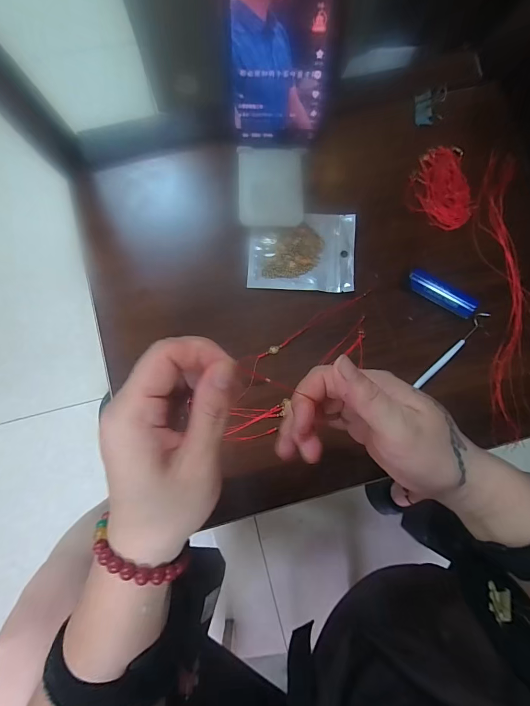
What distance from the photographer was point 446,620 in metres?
0.35

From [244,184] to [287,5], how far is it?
14.3 cm

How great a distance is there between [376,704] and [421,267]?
1.394ft

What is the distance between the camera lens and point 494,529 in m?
0.23

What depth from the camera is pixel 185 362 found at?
19.5cm

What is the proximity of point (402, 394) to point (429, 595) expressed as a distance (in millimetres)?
279

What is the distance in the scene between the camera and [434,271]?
367 mm

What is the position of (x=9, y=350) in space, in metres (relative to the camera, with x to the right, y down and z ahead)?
(-0.570, -0.005, 0.806)

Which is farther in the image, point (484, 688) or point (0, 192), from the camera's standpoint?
point (0, 192)

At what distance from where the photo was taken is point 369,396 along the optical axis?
211mm

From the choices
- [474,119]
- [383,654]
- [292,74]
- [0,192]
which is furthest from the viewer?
[0,192]

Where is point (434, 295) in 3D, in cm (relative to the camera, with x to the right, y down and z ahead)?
(17.0, -5.8, 36.2)

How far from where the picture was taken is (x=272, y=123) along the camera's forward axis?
0.32m

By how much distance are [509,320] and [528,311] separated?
24 mm

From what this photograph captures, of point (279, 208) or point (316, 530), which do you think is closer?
point (279, 208)

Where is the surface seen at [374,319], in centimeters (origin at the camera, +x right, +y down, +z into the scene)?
(11.1, -3.4, 36.5)

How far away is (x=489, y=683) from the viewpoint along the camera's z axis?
0.30 m

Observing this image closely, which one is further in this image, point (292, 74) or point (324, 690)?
point (324, 690)

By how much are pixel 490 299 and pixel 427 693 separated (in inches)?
14.58

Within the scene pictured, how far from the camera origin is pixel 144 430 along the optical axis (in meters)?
0.18

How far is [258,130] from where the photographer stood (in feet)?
1.04

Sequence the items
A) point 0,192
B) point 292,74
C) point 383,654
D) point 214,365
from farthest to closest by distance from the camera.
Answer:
point 0,192 → point 383,654 → point 292,74 → point 214,365

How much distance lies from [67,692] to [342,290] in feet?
1.14
